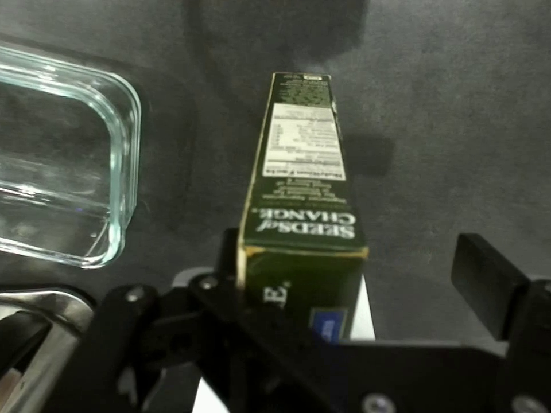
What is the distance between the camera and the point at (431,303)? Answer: Approximately 347 millimeters.
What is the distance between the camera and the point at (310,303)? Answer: Approximately 112 millimeters.
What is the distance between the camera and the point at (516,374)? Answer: Approximately 77 millimeters.
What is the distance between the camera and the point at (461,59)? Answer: Approximately 256 millimeters.
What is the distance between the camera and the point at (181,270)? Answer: Approximately 357 millimeters.
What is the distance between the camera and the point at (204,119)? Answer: Approximately 287 millimeters.
